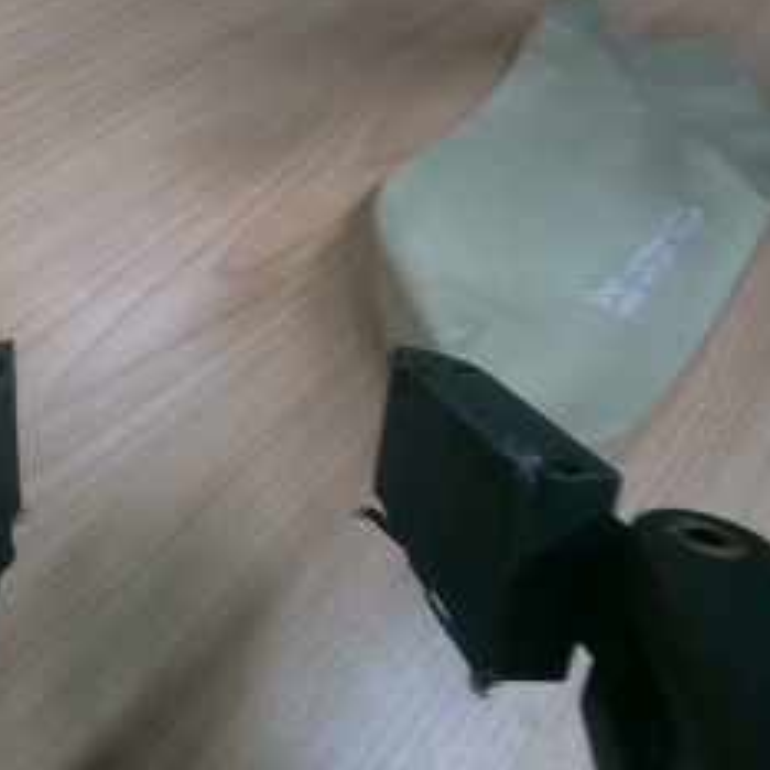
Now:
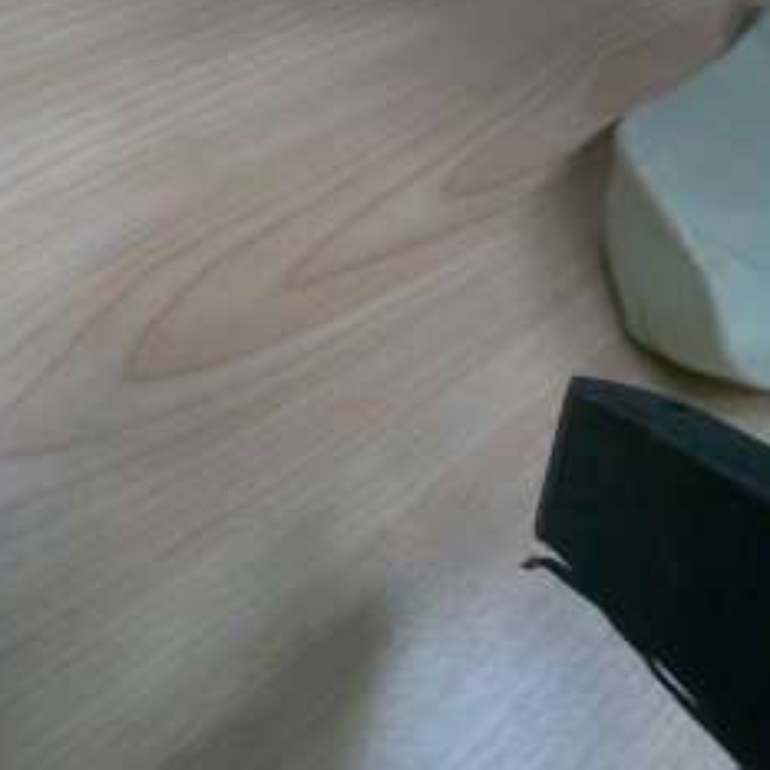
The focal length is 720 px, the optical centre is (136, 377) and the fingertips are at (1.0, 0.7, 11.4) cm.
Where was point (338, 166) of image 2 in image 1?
[108, 261]
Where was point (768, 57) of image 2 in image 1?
[529, 94]
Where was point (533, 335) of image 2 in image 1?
[313, 420]
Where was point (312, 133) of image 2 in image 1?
[81, 228]
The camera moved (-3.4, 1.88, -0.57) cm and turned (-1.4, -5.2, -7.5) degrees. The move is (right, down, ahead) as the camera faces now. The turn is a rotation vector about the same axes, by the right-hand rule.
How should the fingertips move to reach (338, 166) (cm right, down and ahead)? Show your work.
Match in image 1: (108, 261)
Lens distortion: small
With the camera's turn undone = (108, 261) rotated by (1.4, 5.2, 7.5) degrees = (190, 244)
Parallax in x = 190 − 338 = -148 px
Pixels from centre = 190 − 136 = 54 px
Depth = (focal length × move right − pixels from centre × move ahead) / parallax = (720 × (-3.4) − 54 × (-0.57)) / (-148) = (-2448 − (-30.78)) / (-148) = -2417.22 / (-148) = 16.3 cm
Right of the camera = (x − centre x) × depth / focal length = (338 − 136) × 16.3 / 720 = 4.6 cm
Down from the camera = (y − centre y) × depth / focal length = (166 − 377) × 16.3 / 720 = -4.8 cm
Offset = (right, down, depth) − fingertips = (4.6, -4.8, 16.3) − (1.0, 0.7, 11.4) = (3.6, -5.5, 4.9) cm
Between the fingers? no
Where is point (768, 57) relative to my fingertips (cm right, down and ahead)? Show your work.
Match in image 1: (529, 94)
Lens distortion: small
With the camera's turn undone = (529, 94) rotated by (1.4, 5.2, 7.5) degrees = (661, 118)
Parallax in x = 661 − 768 = -107 px
Pixels from centre = 661 − 136 = 525 px
Depth = (focal length × move right − pixels from centre × move ahead) / parallax = (720 × (-3.4) − 525 × (-0.57)) / (-107) = (-2448 − (-299.25)) / (-107) = -2148.75 / (-107) = 20.1 cm
Right of the camera ≈ 17.8 cm
Down from the camera ≈ -9.0 cm
Offset = (right, down, depth) − fingertips = (17.8, -9.0, 20.1) − (1.0, 0.7, 11.4) = (16.8, -9.7, 8.7) cm
Between the fingers? no
